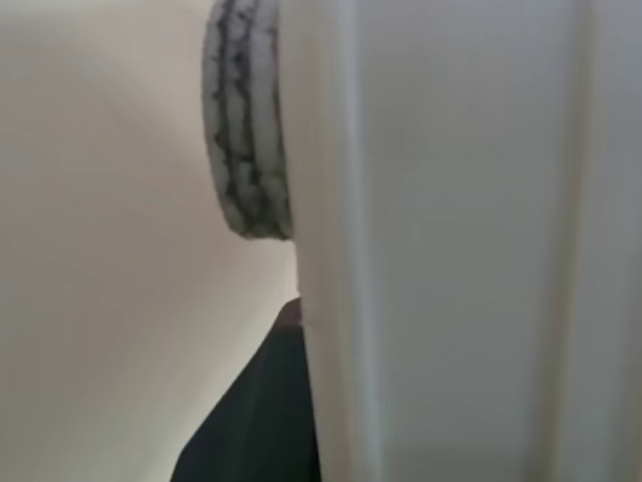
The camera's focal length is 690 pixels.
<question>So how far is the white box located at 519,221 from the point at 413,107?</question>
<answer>0.5 inches</answer>
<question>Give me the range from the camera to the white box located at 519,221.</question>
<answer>2.1 inches</answer>
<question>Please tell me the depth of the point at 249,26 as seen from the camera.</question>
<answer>2.5 inches</answer>
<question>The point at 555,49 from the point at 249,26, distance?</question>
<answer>1.1 inches</answer>
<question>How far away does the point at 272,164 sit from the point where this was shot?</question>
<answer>2.5 inches</answer>
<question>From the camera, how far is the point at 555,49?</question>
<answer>2.1 inches</answer>
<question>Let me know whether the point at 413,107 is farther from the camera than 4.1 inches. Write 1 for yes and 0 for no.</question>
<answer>0</answer>
